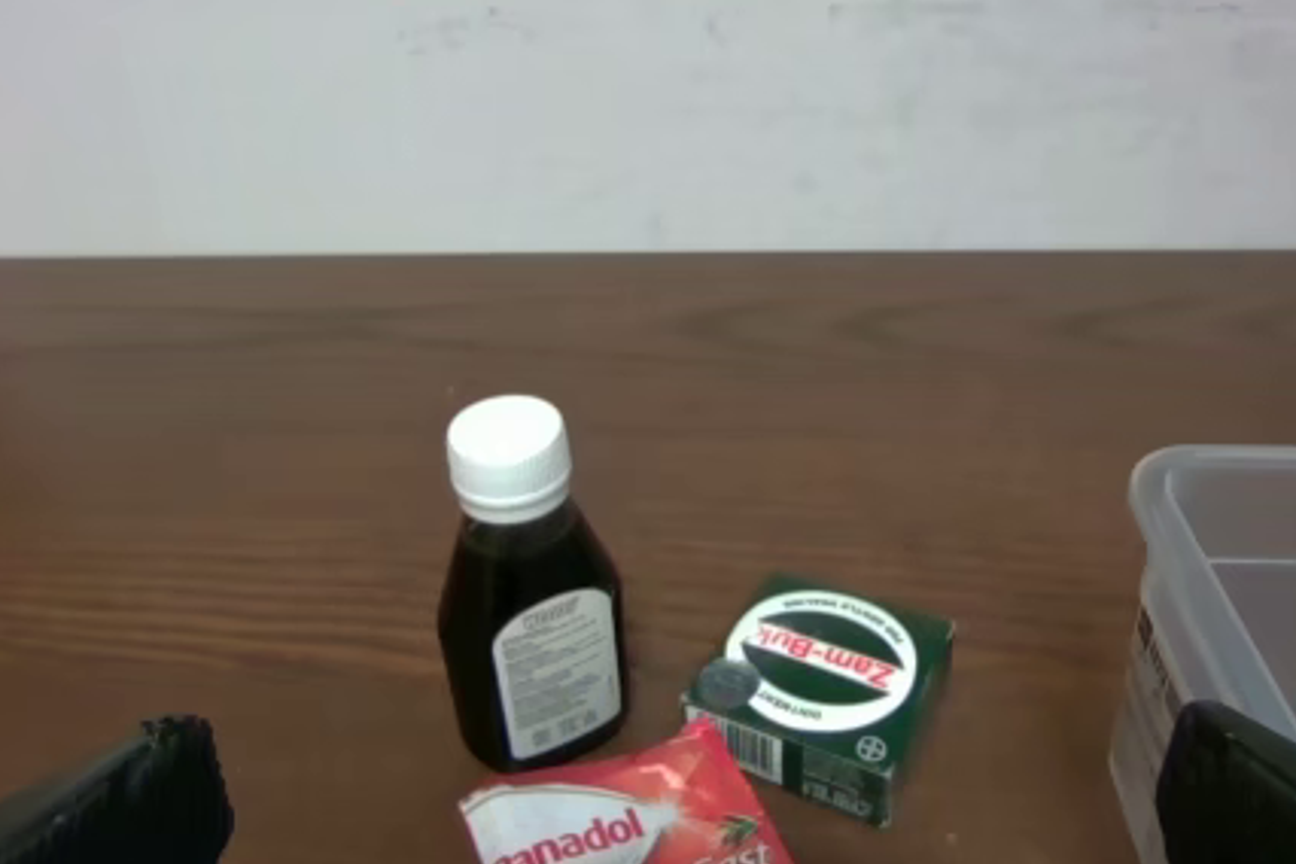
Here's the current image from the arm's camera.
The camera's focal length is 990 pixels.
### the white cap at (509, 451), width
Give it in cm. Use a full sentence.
A gripper closing on the white cap at (509, 451) needs an opening of about 2.9 cm.

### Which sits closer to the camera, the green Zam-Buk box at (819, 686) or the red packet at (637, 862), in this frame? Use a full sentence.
Comparing the green Zam-Buk box at (819, 686) with the red packet at (637, 862), the nearer to the camera is the red packet.

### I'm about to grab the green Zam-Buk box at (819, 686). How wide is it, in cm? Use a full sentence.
For the green Zam-Buk box at (819, 686), the width is 6.0 cm.

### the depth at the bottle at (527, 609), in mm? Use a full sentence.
The bottle at (527, 609) lies at roughly 257 mm from the camera.

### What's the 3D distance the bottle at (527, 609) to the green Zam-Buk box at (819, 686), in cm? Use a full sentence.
From the bottle at (527, 609) to the green Zam-Buk box at (819, 686) it is 8.8 cm.

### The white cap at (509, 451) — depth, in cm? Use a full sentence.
The white cap at (509, 451) appears at a camera distance of 24.4 cm.

